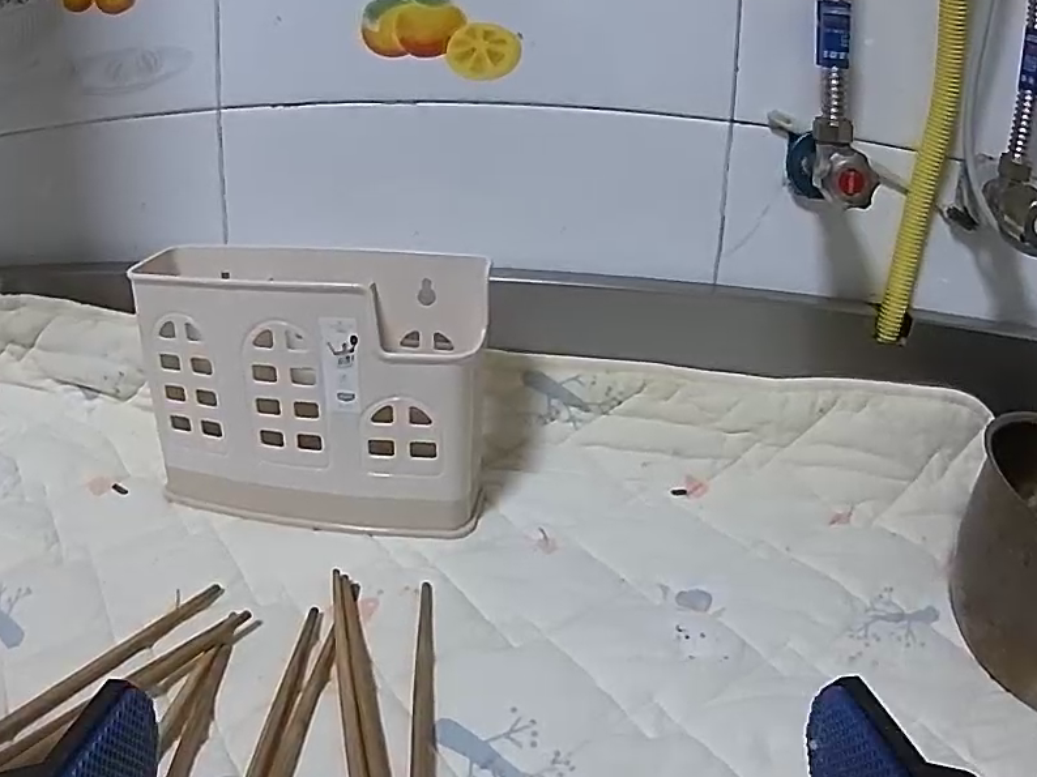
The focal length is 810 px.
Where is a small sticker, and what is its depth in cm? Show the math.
Location: (336, 331)
Edges: (338, 317), (338, 409)
Apparent size = 409 − 317 = 92 px
Actual size ≈ 4.8 cm
Depth = focal length × actual size ÷ apparent size = 810 × 4.8 ÷ 92 = 42.3 cm
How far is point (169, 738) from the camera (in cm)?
30.4
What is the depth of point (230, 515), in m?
0.46
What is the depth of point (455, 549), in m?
0.43
